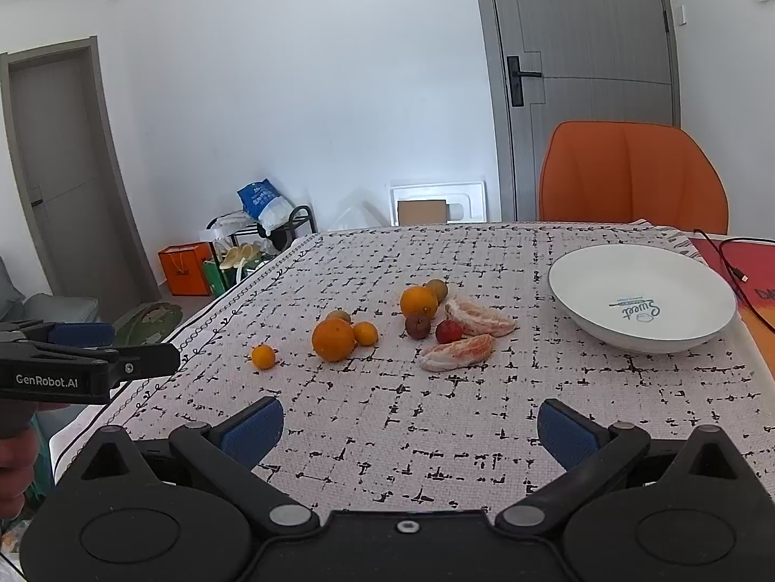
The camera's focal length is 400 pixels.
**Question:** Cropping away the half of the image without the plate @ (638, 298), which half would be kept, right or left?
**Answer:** right

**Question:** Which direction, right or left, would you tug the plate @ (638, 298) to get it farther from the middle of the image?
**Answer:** right

